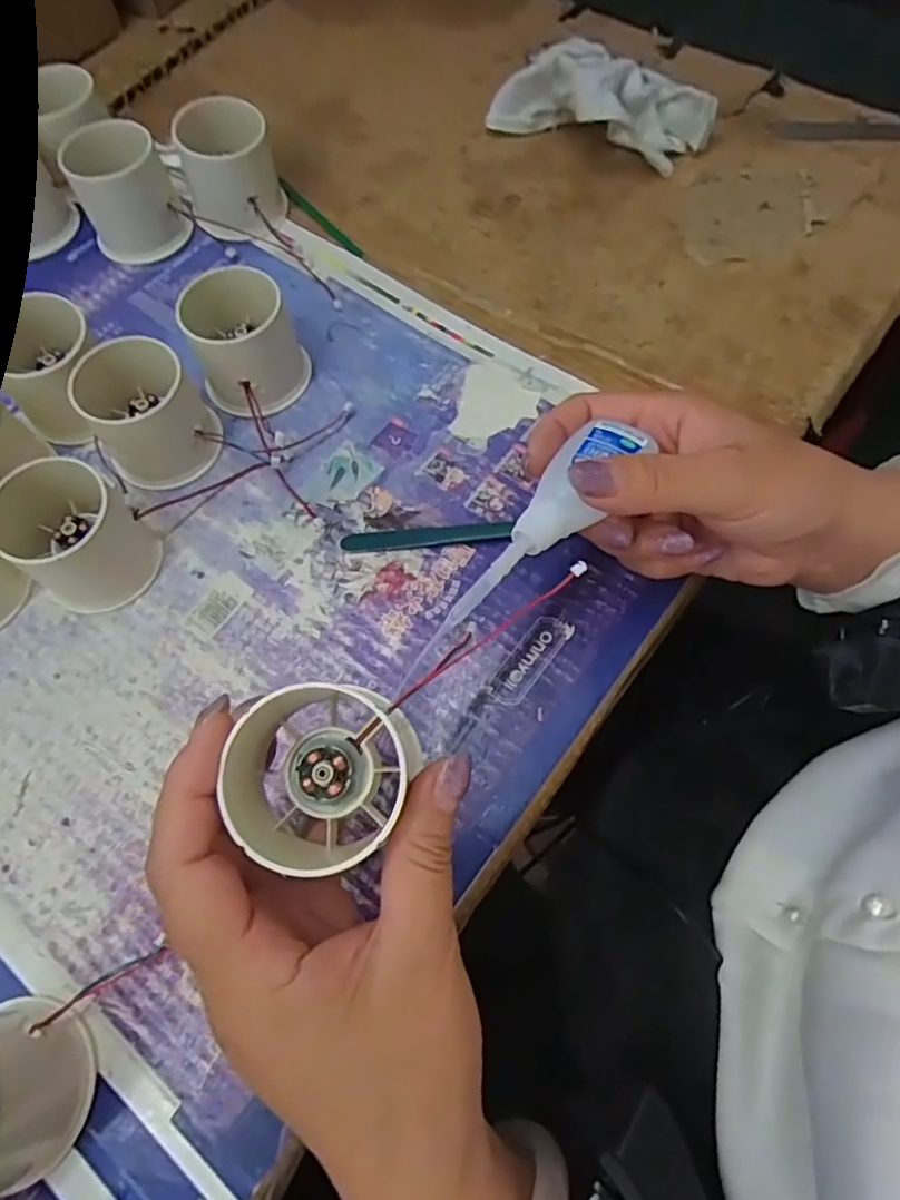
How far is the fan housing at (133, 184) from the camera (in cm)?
38.1
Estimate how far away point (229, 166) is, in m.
0.362
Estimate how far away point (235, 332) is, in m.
0.315
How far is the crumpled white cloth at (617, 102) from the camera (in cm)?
41.4
